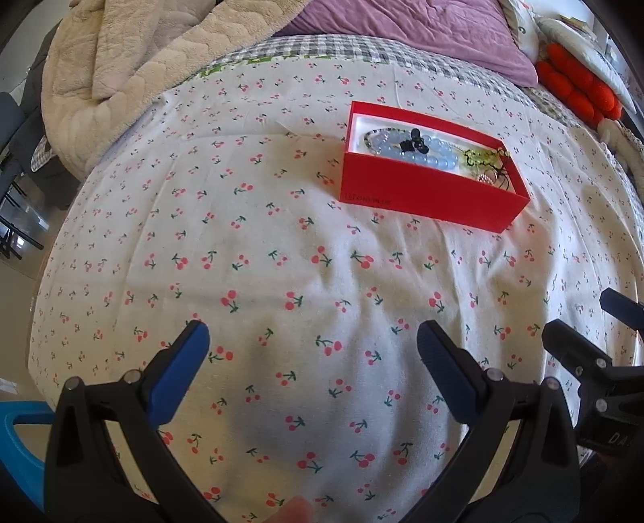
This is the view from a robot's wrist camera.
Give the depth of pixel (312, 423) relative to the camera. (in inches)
5.1 inches.
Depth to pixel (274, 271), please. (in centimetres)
18.3 centimetres.
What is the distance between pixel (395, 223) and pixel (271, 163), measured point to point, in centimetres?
13.2 centimetres.
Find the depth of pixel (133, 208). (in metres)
0.236 metres.
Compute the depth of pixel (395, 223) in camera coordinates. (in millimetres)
206 millimetres.
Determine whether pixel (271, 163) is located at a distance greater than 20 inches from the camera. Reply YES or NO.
NO.
